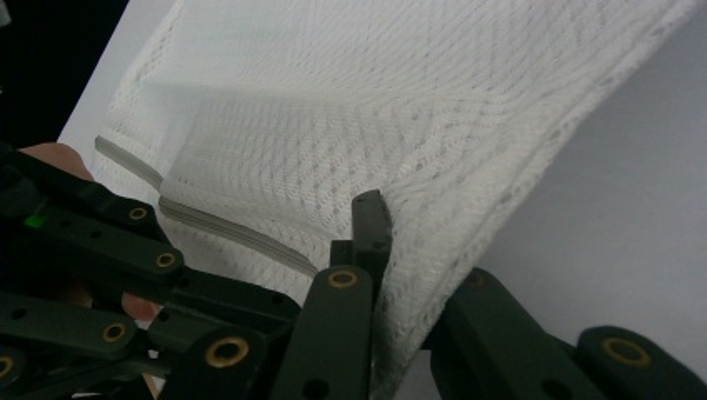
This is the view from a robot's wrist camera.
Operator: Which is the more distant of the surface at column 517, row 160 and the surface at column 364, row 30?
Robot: The surface at column 364, row 30
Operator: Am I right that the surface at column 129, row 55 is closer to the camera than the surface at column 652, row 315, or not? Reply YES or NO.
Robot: NO
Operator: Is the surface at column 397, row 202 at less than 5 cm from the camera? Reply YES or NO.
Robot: NO
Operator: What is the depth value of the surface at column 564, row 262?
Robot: 10.6 cm
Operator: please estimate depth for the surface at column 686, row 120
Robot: 10.1 cm
